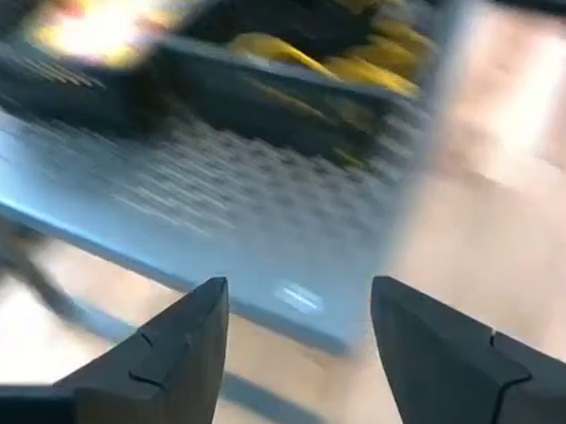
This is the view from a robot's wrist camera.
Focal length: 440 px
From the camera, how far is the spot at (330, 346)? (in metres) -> 0.146 m
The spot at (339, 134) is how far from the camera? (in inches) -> 7.1 in
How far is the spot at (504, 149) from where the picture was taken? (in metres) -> 0.406 m
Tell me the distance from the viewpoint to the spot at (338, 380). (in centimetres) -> 26.6 cm
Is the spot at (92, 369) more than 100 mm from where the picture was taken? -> no
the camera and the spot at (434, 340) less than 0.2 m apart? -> yes
